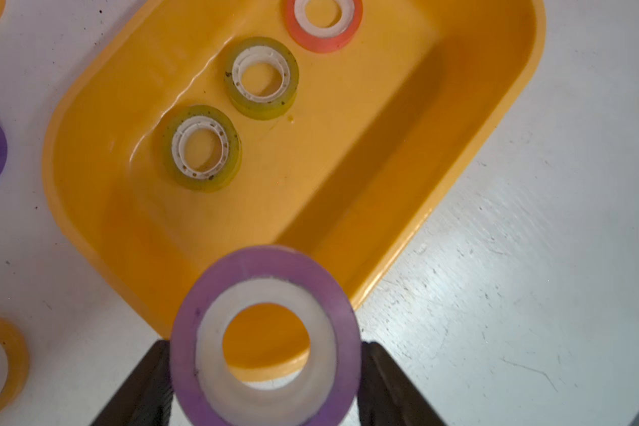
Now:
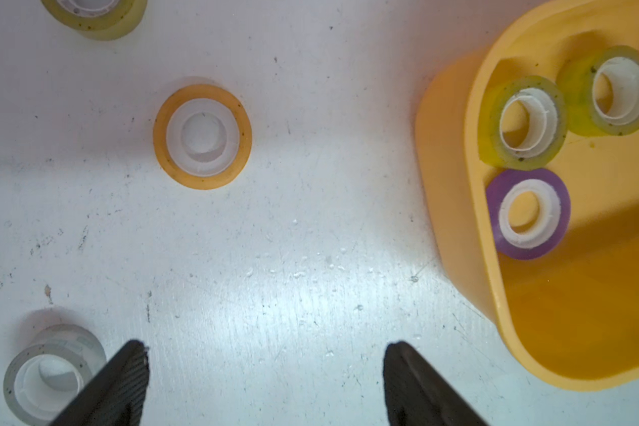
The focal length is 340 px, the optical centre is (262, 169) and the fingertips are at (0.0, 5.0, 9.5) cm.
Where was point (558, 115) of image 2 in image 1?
[224, 124]
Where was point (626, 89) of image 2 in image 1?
[275, 63]
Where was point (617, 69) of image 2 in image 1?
[254, 58]
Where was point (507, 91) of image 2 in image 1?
[167, 135]
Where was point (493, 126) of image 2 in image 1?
[173, 174]
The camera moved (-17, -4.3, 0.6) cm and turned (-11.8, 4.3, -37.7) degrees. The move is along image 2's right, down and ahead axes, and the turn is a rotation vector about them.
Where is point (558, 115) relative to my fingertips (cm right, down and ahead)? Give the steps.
In image 1: (224, 124)
Lens distortion: small
With the camera's turn undone = (224, 124) rotated by (11.8, -4.3, 37.7) degrees = (258, 31)
Parallax in x = 258 − 558 = -300 px
Pixels from centre = 258 − 262 = -4 px
Depth = (focal length × move right − pixels from centre × move ahead) / parallax = (340 × (-17) − (-4) × 0.6) / (-300) = (-5780 − (-2.4)) / (-300) = -5777.6 / (-300) = 19.3 cm
Right of the camera ≈ 16.9 cm
Down from the camera ≈ -2.9 cm
Offset = (right, down, depth) − fingertips = (16.9, -2.9, 19.3) − (0.0, 5.0, 9.5) = (16.9, -7.9, 9.8) cm
Would the fingertips close on that exact spot? no
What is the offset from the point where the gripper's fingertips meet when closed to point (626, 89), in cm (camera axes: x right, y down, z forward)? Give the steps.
In image 1: (275, 63)
Lens distortion: small
With the camera's turn undone = (275, 63) rotated by (11.8, -4.3, 37.7) degrees = (341, 11)
Parallax in x = 341 − 626 = -285 px
Pixels from centre = 341 − 262 = 79 px
Depth = (focal length × move right − pixels from centre × move ahead) / parallax = (340 × (-17) − 79 × 0.6) / (-285) = (-5780 − 47.4) / (-285) = -5827.4 / (-285) = 20.4 cm
Right of the camera ≈ 22.0 cm
Down from the camera ≈ -4.5 cm
Offset = (right, down, depth) − fingertips = (22.0, -4.5, 20.4) − (0.0, 5.0, 9.5) = (22.0, -9.5, 10.9) cm
Would the fingertips close on that exact spot? no
